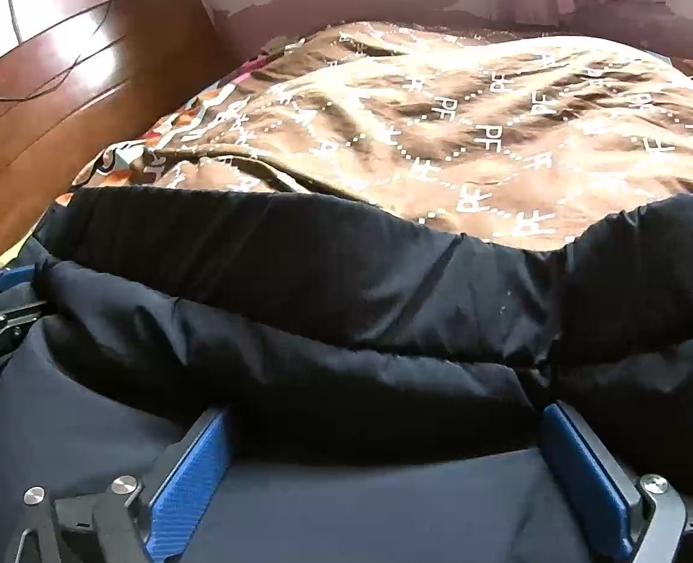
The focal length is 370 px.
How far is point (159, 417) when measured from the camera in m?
0.118

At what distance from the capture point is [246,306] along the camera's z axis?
4.58 inches

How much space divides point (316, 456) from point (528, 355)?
77 millimetres

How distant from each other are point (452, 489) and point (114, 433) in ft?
0.383

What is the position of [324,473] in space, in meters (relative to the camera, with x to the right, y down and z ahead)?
(-0.008, 0.061, 0.105)

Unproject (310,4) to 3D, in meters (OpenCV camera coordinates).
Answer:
(-0.152, -0.934, 0.975)

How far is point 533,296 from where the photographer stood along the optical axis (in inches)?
4.28

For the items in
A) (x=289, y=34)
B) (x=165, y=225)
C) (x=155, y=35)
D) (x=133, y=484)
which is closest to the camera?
(x=133, y=484)

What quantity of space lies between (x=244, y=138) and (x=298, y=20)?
3.290ft

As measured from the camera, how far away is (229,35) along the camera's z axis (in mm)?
1162

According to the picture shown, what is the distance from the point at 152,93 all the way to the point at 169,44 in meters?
0.210

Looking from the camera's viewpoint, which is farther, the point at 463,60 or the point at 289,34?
the point at 289,34

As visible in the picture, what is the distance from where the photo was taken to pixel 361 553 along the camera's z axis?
73mm

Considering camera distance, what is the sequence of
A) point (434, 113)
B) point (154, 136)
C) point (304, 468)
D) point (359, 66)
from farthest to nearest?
point (154, 136) > point (359, 66) > point (434, 113) > point (304, 468)

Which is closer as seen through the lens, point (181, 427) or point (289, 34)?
point (181, 427)

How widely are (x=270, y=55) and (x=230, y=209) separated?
2.896ft

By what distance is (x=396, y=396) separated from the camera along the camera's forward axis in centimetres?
10.0

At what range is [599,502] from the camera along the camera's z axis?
5.9cm

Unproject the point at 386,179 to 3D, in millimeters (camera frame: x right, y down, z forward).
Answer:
(33, -87, 302)

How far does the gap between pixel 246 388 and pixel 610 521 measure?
0.351 ft

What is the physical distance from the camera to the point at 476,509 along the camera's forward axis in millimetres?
81

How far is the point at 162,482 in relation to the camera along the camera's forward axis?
0.070 meters

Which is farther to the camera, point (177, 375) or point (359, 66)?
point (359, 66)
